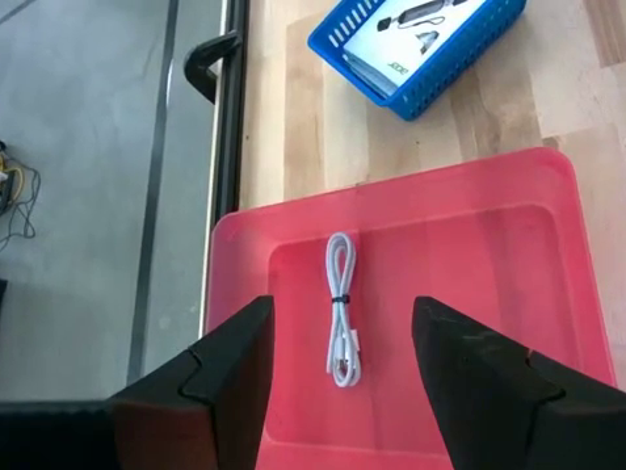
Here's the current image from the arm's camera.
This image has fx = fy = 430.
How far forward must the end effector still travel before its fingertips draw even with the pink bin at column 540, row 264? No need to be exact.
0.17 metres more.
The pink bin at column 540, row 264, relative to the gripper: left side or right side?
Right, no doubt.
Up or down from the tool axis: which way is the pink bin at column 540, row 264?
Move down.
